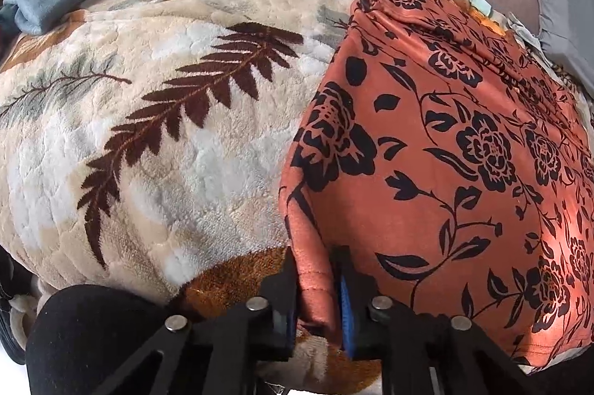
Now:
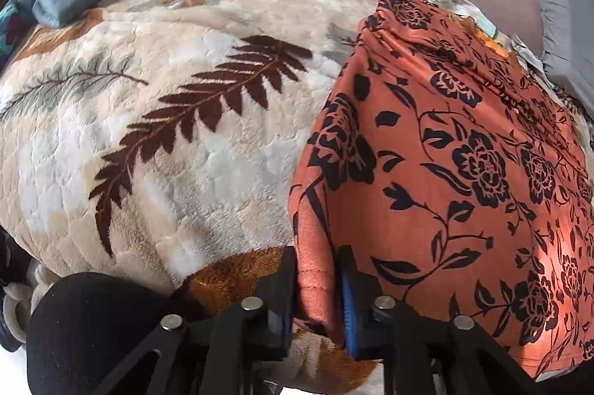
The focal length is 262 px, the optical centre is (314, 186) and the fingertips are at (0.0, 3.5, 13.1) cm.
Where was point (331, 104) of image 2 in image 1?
[320, 95]
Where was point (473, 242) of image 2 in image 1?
[482, 229]
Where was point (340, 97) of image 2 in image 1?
[330, 87]
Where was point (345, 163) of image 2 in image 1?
[334, 159]
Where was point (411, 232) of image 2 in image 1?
[417, 223]
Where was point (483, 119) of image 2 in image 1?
[485, 99]
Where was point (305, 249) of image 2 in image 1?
[301, 252]
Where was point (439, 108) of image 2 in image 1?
[440, 90]
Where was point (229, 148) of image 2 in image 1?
[218, 144]
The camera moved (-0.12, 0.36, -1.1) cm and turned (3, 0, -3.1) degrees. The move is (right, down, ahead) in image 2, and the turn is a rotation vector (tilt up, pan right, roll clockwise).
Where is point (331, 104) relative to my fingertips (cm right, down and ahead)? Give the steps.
Same point in image 1: (320, 95)
Lens distortion: small
With the camera's turn undone = (320, 95) rotated by (-3, 0, 3.1) degrees = (324, 111)
Disparity in x = 324 − 331 = -7 px, too small to triangulate
Depth ≈ 16.5 cm
Right of the camera ≈ 1.1 cm
Down from the camera ≈ -5.4 cm
Offset = (right, down, depth) − fingertips = (1.1, -5.4, 16.5) − (0.0, 3.5, 13.1) = (1.1, -8.9, 3.4) cm
Between the fingers? no
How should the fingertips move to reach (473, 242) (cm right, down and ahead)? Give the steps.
Same point in image 1: (482, 229)
Lens distortion: significant, but it mostly cancels in the depth
With the camera's turn undone = (482, 229) rotated by (-3, 0, 3.1) degrees = (481, 252)
Disparity in y = 252 − 242 = 10 px
Pixels from centre = 252 − 186 = 66 px
Depth = (focal length × move down − pixels from centre × move ahead) ÷ disparity = (262 × 0.36 − 66 × (-1.1)) ÷ 10 = (94.32 − (-72.6)) ÷ 10 = 166.92 ÷ 10 = 16.7 cm
Right of the camera ≈ 11.9 cm
Down from the camera ≈ 4.2 cm
Offset = (right, down, depth) − fingertips = (11.9, 4.2, 16.7) − (0.0, 3.5, 13.1) = (11.9, 0.7, 3.6) cm
Between the fingers? no
